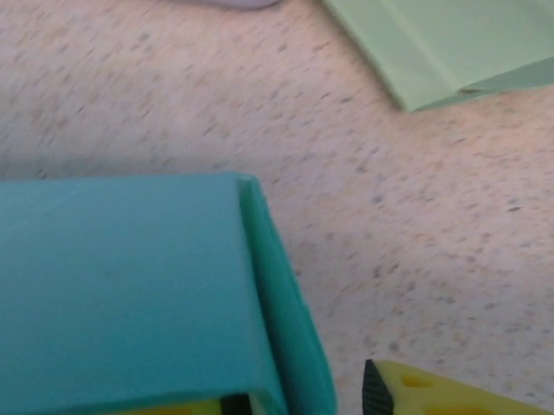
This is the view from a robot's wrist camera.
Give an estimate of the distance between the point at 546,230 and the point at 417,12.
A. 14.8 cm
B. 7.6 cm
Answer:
A
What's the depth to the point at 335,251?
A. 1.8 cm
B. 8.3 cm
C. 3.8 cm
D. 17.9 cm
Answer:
D
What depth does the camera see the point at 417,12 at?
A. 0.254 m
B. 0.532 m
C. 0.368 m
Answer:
A
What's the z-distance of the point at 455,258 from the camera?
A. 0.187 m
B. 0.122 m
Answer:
A
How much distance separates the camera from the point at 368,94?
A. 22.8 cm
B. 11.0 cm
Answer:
A
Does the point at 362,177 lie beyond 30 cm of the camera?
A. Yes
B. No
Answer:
B
